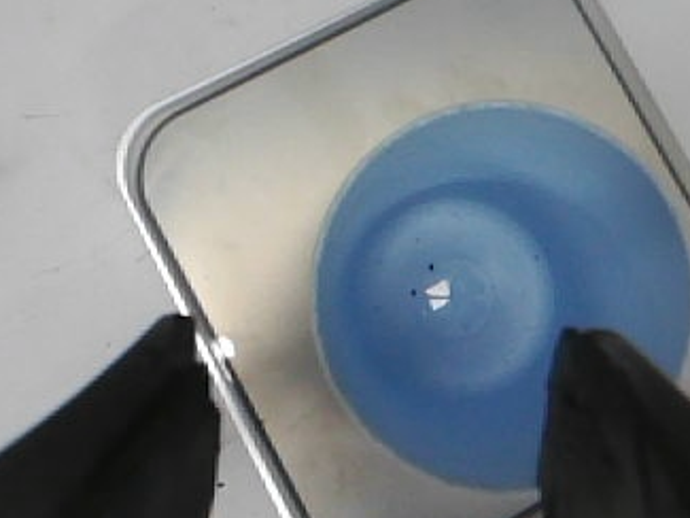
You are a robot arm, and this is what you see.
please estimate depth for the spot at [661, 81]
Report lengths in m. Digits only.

0.325

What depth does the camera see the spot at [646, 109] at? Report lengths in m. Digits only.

0.287

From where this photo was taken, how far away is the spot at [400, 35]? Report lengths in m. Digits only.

0.283

